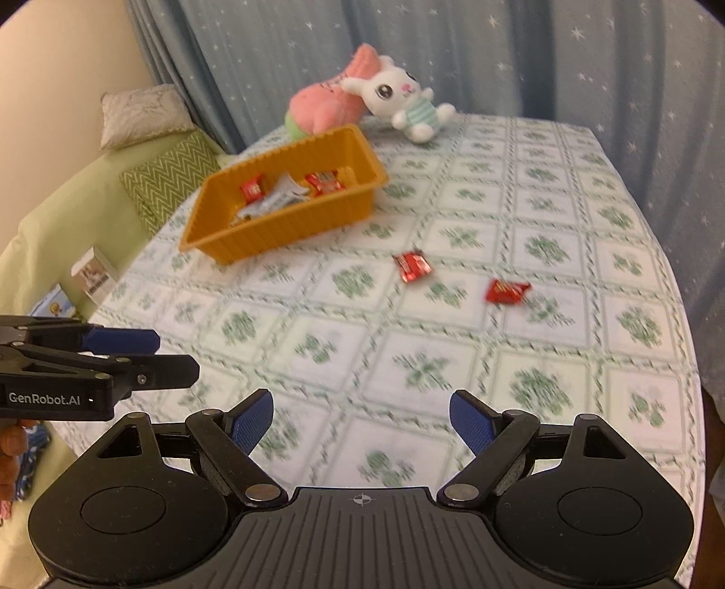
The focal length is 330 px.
The orange tray at [363, 150] has a depth from the camera of 42 cm.
Ranking the pink plush at [326, 104] and the spot at pixel [579, 381] by depth, the farther comes out as the pink plush at [326, 104].
The camera sees the white bunny plush at [403, 100] at a depth of 50 cm.
From where the picture was taken, the spot at pixel [466, 173] is about 45 cm away.
Between the spot at pixel [373, 252] and the spot at pixel [350, 549], the one lying at greater depth is the spot at pixel [373, 252].
